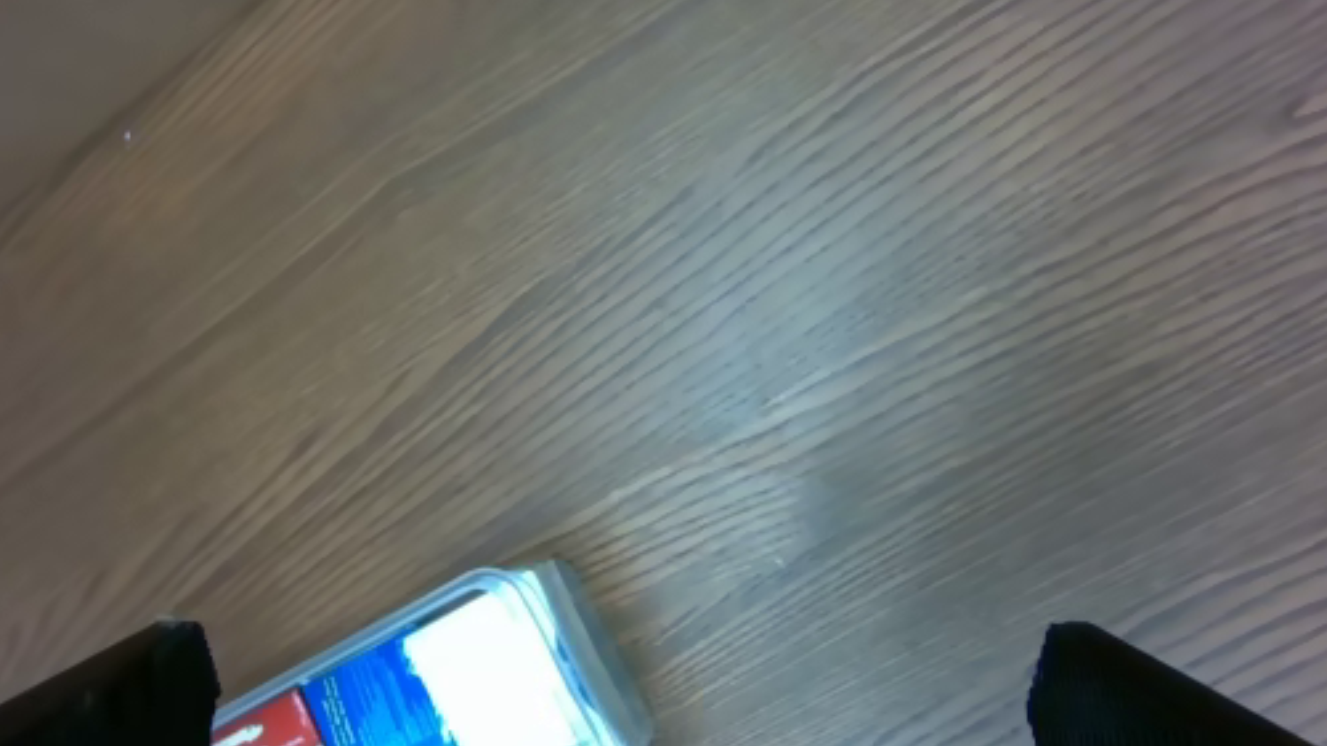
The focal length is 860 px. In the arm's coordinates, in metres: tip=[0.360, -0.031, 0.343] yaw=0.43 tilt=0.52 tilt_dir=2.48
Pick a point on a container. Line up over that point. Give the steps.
Container: at (473, 704)
Going straight down, the gripper lands at: (793, 441)
Error right in the picture ~ -0.154 m
Error up in the picture ~ -0.133 m
Picture right, in the arm's axes = (cos(yaw), sin(yaw)) = (cos(0.43), sin(0.43)) = (0.909, 0.417)
Picture up, in the arm's axes = (-sin(yaw), cos(yaw)) = (-0.417, 0.909)
Move = error right * picture right + error up * picture up = -0.154 * (0.909, 0.417) + (-0.133) * (-0.417, 0.909) = (-0.085, -0.185) m
Goal = tip + move = (0.360, -0.031) + (-0.085, -0.185) = (0.275, -0.216) m
Length of the move = sqrt((-0.085)**2 + (-0.185)**2) = 0.204 m
Lined up before moving (within 0.02 m)? 0.204 >= 0.02, so no
